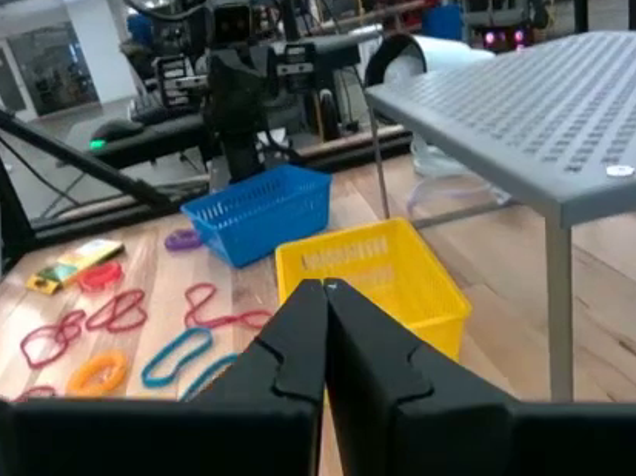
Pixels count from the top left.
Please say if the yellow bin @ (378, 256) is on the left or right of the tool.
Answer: right
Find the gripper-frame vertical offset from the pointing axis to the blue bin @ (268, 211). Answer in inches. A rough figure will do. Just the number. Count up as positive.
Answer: -5
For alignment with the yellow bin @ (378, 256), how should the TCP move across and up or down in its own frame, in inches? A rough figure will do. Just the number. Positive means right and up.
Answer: [3, -5]
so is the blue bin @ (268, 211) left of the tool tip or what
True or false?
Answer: True
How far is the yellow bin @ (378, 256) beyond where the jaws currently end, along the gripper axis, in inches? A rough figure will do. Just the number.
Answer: 11
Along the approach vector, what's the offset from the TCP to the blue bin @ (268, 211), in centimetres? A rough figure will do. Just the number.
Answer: 41
